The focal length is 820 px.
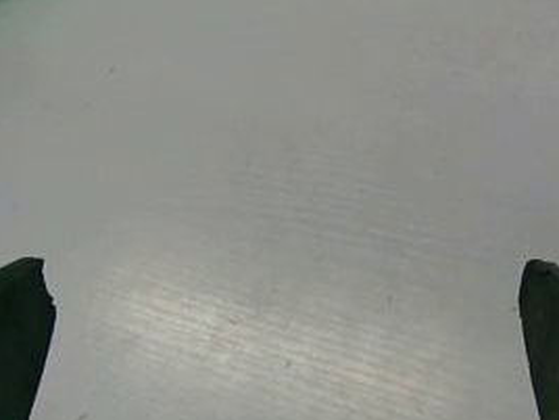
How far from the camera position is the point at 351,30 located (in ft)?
1.309

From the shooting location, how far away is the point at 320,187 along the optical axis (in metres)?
0.376

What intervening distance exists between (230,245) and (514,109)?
0.467 ft

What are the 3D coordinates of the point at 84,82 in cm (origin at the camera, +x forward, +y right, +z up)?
(44.1, -10.4, 6.8)

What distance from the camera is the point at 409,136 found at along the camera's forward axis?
0.370m

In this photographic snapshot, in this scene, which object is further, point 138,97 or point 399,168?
point 138,97

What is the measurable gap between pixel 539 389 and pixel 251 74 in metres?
0.294

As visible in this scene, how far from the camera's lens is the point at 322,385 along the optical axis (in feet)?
1.135

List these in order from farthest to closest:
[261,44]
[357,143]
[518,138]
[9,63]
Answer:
[9,63]
[261,44]
[357,143]
[518,138]

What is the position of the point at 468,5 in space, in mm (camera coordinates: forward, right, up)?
(383, 90, 97)

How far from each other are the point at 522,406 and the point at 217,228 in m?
0.156

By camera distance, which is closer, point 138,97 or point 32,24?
point 138,97

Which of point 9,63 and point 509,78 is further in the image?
point 9,63

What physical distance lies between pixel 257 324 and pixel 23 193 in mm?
151

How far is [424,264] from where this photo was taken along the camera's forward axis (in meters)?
0.349

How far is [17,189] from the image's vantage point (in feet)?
1.415

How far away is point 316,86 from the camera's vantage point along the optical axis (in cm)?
39.5

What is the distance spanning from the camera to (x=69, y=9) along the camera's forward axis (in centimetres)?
46.2

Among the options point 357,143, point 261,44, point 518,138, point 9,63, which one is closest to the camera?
point 518,138

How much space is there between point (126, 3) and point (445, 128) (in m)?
0.196

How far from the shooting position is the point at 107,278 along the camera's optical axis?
396mm

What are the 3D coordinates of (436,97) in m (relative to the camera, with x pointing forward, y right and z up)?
(0.372, 0.072, 0.052)

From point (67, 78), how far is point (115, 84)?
31 mm
